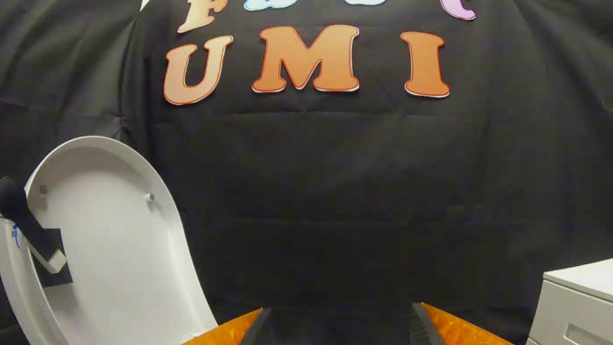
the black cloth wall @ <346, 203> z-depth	104 centimetres
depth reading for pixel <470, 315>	94 centimetres
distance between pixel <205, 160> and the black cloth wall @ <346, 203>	61 centimetres
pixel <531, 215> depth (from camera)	89 centimetres
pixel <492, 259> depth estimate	93 centimetres
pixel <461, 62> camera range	97 centimetres
